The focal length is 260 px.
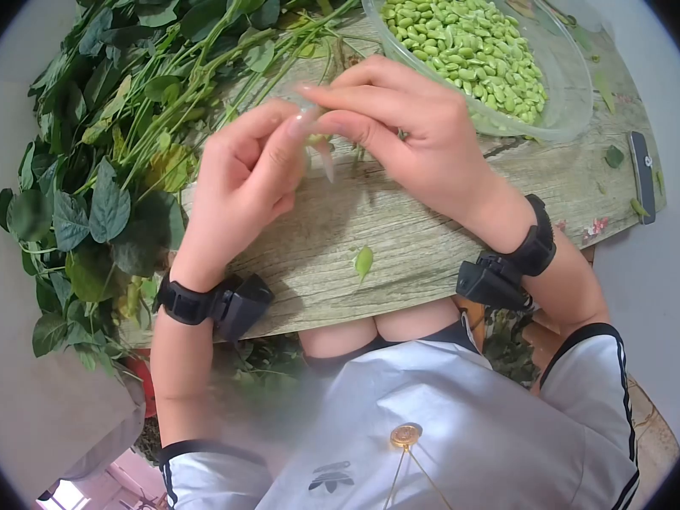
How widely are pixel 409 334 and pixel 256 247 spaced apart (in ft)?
0.999

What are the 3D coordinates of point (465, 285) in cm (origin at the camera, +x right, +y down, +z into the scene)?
(11.1, 2.7, 21.0)

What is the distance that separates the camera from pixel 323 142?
15.7 centimetres

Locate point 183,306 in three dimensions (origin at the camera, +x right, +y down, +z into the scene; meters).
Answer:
(-0.123, 0.041, 0.176)

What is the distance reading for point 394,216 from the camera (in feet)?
0.741

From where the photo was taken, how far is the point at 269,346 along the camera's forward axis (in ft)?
2.981

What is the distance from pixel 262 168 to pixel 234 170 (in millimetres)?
17

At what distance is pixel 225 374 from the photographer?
0.840m

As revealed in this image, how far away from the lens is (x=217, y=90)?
0.217 meters

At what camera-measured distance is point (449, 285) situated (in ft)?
0.758

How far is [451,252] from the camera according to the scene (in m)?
0.226

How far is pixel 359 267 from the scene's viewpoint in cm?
23.1

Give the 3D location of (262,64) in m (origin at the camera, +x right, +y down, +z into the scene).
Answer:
(-0.076, -0.188, 0.199)

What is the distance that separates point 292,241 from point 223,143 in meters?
0.122

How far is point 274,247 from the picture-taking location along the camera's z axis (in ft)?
0.788

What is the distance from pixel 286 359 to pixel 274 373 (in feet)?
0.248

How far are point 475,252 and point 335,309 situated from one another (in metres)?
0.143
